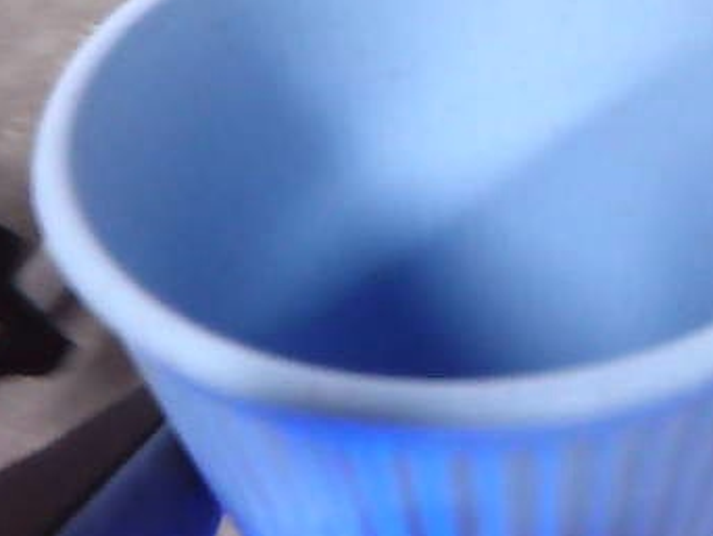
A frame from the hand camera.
what depth is the surface at x=588, y=67 at 11.5 centimetres
How far from the camera would you say the cup at x=499, y=288 is? 14.0 centimetres
Can you tell if the surface at x=320, y=136 is more than 6 centimetres away from the camera? Answer yes or no. yes
Which one is closer up, the surface at x=163, y=355 or the surface at x=451, y=372? the surface at x=163, y=355
Which of the surface at x=44, y=324 and the surface at x=632, y=53 is at the front, depth-wise? the surface at x=632, y=53
